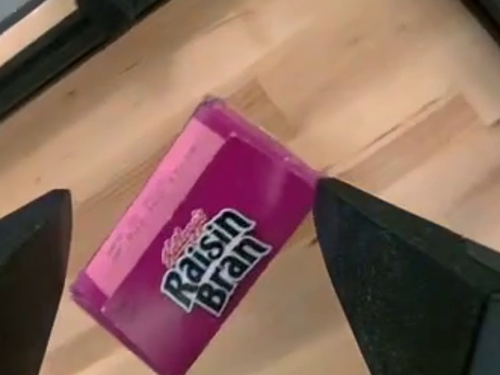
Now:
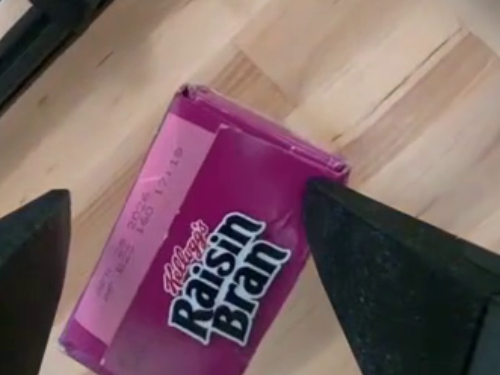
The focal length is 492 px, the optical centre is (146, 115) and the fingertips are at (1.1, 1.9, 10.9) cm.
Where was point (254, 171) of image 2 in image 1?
[253, 176]
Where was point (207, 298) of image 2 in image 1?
[195, 275]
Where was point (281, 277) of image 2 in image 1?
[259, 267]
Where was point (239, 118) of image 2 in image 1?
[247, 131]
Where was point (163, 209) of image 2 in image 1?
[172, 195]
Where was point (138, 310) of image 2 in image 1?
[138, 274]
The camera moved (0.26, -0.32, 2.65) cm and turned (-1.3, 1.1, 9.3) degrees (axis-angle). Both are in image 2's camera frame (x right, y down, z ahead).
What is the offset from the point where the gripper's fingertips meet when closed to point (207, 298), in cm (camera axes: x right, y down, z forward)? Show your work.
Same point in image 1: (195, 275)
Lens distortion: small
With the camera's turn undone = (195, 275) rotated by (1.3, -1.1, -9.3) degrees = (209, 253)
Parallax in y = 253 - 298 = -45 px
Pixels from centre = 253 - 115 = 138 px
Depth = (focal length * move down - pixels from centre * move ahead) / parallax = (492 * (-0.32) - 138 * 2.65) / (-45) = (-157.44 - 365.7) / (-45) = -523.14 / (-45) = 11.6 cm
Right of the camera = (x - centre x) * depth / focal length = (207 - 146) * 11.6 / 492 = 1.4 cm
Down from the camera = (y - centre y) * depth / focal length = (298 - 115) * 11.6 / 492 = 4.3 cm
From the fingertips = (right, down, depth) - fingertips = (1.4, 4.3, 11.6) - (1.1, 1.9, 10.9) = (0.3, 2.4, 0.7) cm
Would the fingertips close on that exact spot? no
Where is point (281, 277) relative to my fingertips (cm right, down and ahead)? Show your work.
Same point in image 1: (259, 267)
Lens distortion: small
With the camera's turn undone = (259, 267) rotated by (1.3, -1.1, -9.3) degrees = (270, 235)
Parallax in y = 235 - 277 = -42 px
Pixels from centre = 235 - 115 = 120 px
Depth = (focal length * move down - pixels from centre * move ahead) / parallax = (492 * (-0.32) - 120 * 2.65) / (-42) = (-157.44 - 318) / (-42) = -475.44 / (-42) = 11.3 cm
Right of the camera = (x - centre x) * depth / focal length = (281 - 146) * 11.3 / 492 = 3.1 cm
Down from the camera = (y - centre y) * depth / focal length = (277 - 115) * 11.3 / 492 = 3.7 cm
From the fingertips = (right, down, depth) - fingertips = (3.1, 3.7, 11.3) - (1.1, 1.9, 10.9) = (2.0, 1.8, 0.4) cm
Would the fingertips close on that exact spot? no
